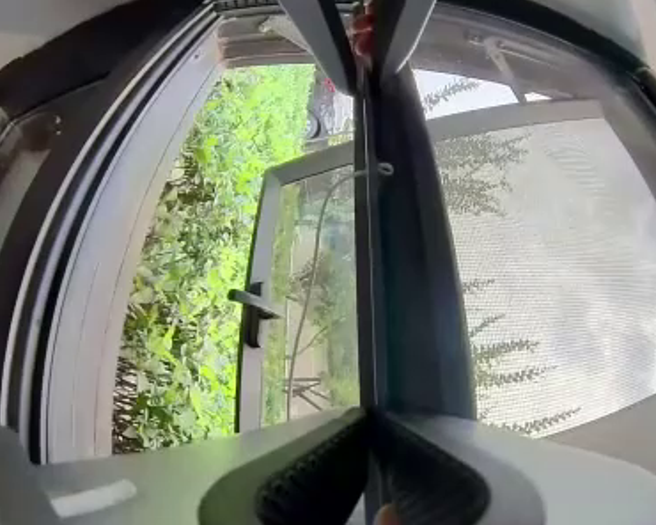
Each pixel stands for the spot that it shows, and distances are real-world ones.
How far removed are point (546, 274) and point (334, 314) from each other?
1.145 ft

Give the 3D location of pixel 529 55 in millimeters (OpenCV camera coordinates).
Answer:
(313, -353, 306)

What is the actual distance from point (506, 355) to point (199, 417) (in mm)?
558

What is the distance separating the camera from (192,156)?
52.1 centimetres

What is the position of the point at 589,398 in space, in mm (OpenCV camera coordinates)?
(344, 183, 230)

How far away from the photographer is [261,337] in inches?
18.68

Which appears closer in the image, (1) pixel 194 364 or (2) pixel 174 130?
(2) pixel 174 130

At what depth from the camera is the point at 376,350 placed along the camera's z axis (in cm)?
11.4

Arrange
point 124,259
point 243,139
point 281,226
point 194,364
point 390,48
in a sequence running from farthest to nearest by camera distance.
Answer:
1. point 243,139
2. point 281,226
3. point 194,364
4. point 124,259
5. point 390,48

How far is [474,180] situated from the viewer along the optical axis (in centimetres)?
42.6

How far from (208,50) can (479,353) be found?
60.0 cm

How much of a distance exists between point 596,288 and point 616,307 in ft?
0.138

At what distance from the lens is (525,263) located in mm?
337

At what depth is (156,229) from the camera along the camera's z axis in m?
0.421

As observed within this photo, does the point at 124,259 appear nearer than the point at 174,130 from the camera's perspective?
Yes

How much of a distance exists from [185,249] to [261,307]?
8.47 inches

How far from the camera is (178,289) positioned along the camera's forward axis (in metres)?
0.482

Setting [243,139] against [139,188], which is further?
[243,139]

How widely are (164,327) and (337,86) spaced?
459 mm

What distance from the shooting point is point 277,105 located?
964 millimetres

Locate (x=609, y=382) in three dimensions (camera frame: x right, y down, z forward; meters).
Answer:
(0.374, 0.162, 0.223)

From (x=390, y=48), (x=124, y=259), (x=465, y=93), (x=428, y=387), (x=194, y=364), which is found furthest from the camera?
(x=194, y=364)

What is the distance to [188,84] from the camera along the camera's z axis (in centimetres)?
32.4
